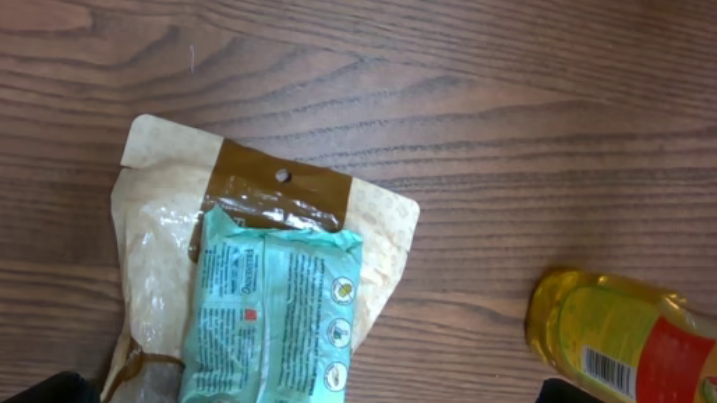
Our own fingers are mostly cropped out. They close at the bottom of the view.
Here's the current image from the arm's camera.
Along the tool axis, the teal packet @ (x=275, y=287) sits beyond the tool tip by ten centimetres.
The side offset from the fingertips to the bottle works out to sixteen centimetres to the right.
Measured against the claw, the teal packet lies left.
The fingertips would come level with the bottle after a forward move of nine centimetres.
